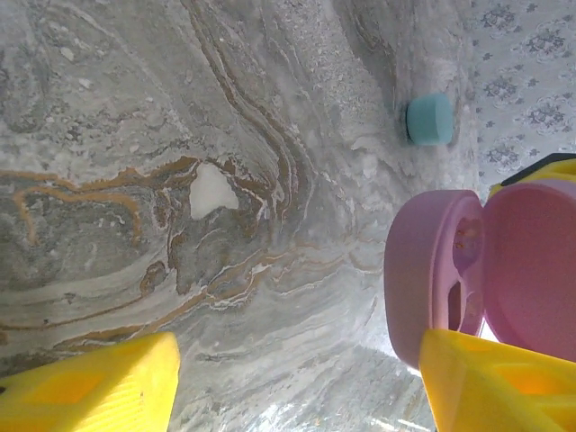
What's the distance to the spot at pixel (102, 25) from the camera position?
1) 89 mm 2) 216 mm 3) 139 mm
1)
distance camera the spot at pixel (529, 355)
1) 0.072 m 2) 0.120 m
1)
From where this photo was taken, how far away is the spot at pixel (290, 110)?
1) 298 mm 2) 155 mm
2)
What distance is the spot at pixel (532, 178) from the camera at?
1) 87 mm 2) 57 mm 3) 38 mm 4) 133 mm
4)
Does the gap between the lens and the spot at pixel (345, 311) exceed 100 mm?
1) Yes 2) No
1)
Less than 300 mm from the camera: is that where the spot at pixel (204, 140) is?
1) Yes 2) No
1)
